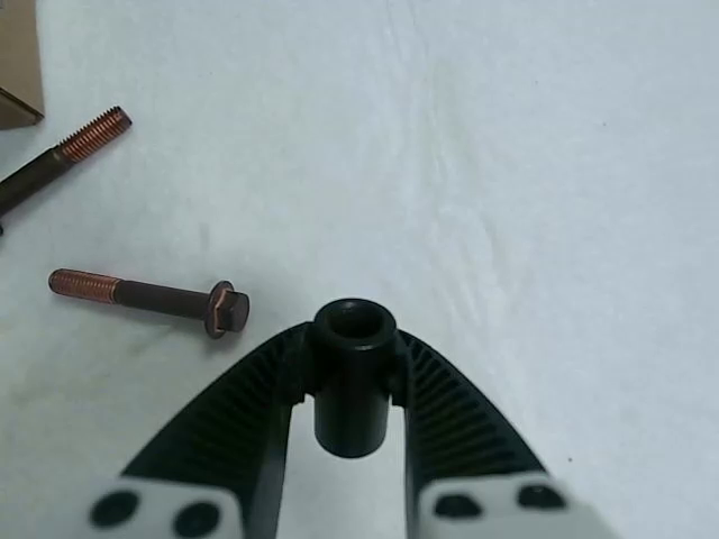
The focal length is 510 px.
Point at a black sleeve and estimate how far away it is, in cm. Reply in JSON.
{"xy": [354, 387], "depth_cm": 12.4}
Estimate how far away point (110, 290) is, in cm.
18.0
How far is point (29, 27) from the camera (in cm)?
19.7
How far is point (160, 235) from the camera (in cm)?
19.1
